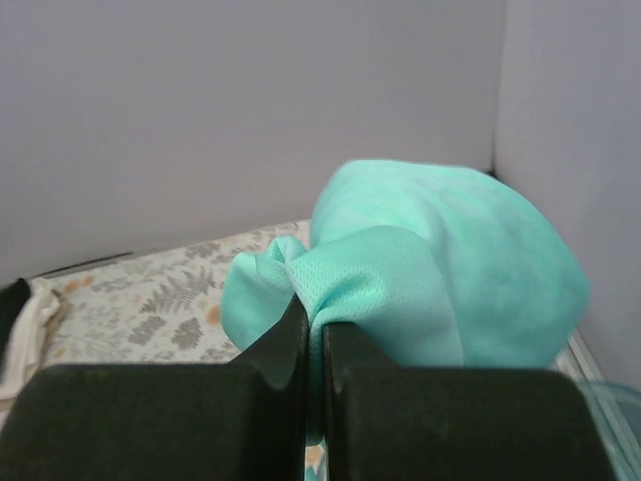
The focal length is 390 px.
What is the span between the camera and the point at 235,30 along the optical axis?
0.532 meters

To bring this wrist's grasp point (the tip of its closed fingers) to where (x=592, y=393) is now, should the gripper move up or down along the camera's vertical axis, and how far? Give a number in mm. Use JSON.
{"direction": "down", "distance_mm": 142}

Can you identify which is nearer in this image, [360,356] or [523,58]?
[360,356]

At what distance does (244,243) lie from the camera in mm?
781

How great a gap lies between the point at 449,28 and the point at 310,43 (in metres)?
0.193

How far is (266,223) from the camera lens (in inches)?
31.95

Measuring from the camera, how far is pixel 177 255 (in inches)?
31.95

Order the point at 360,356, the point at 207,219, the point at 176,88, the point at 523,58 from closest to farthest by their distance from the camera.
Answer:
the point at 360,356, the point at 523,58, the point at 176,88, the point at 207,219

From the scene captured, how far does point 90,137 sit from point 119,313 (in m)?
0.326

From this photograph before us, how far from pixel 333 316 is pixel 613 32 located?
413 millimetres

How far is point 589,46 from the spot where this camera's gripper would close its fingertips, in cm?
41.6

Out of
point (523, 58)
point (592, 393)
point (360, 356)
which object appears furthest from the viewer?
point (523, 58)

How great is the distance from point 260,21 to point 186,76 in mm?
139

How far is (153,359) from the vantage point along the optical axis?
66.4 cm

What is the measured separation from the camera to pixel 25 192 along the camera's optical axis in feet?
2.389

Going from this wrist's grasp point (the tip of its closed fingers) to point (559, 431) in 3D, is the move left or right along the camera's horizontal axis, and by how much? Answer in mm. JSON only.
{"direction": "right", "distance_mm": 20}

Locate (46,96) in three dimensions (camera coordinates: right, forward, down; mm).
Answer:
(-416, 590, -225)

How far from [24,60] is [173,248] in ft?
1.334

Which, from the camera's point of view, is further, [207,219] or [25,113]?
[207,219]

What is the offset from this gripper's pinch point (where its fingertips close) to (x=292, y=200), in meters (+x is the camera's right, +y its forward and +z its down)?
(-0.053, 0.620, -0.105)

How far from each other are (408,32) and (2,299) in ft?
2.760

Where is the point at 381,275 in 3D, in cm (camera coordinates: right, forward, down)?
(1.7, 11.1, 0.8)

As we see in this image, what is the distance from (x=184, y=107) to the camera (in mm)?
614

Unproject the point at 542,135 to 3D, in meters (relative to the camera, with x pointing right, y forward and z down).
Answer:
(0.293, 0.516, -0.144)

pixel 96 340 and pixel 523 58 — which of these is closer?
pixel 523 58

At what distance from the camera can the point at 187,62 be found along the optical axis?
1.845ft

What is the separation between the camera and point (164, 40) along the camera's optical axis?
537mm
